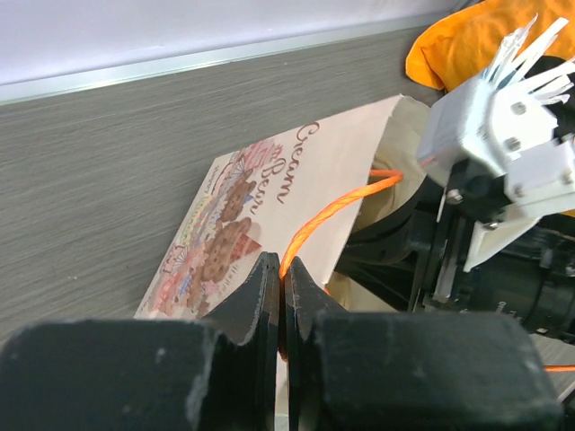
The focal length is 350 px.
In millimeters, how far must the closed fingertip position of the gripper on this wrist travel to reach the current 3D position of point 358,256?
97

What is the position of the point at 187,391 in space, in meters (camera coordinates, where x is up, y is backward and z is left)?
(-0.015, -0.030, 0.009)

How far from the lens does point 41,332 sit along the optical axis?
3.3 centimetres

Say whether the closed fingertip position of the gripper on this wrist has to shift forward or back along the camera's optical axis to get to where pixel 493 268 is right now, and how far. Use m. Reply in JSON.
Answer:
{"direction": "forward", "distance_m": 0.032}

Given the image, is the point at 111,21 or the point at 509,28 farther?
the point at 509,28

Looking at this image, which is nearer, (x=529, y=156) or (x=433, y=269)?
(x=529, y=156)

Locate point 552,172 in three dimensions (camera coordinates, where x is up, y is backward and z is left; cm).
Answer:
(1.3, -10.3, -7.8)

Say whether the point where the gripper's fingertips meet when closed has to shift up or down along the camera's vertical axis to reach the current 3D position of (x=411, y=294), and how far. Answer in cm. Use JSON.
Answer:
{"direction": "down", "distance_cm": 2.8}

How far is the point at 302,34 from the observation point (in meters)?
0.60

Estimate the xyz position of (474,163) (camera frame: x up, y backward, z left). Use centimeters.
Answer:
(1.9, -12.6, -6.7)

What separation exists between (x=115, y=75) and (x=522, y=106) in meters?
0.49

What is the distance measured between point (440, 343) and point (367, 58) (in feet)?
2.24

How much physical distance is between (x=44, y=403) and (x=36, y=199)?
0.46 meters

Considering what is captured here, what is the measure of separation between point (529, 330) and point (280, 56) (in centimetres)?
52.1

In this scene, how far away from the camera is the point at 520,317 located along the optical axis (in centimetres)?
18.2

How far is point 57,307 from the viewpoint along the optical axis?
0.38 meters

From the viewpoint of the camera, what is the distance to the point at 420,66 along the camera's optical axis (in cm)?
66.4

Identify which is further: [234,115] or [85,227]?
[234,115]

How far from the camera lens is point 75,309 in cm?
38.9

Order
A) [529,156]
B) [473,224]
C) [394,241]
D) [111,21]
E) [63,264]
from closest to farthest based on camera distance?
[529,156] → [473,224] → [394,241] → [63,264] → [111,21]

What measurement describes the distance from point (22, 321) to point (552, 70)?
0.72 meters

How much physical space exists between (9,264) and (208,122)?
11.50 inches

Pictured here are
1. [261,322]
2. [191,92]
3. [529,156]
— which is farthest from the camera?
[191,92]

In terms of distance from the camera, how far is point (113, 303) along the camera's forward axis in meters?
0.40

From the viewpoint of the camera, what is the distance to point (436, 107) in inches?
6.07

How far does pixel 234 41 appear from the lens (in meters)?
0.55

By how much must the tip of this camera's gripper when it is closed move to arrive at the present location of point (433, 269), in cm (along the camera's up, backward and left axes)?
(-0.9, -3.1, -7.8)
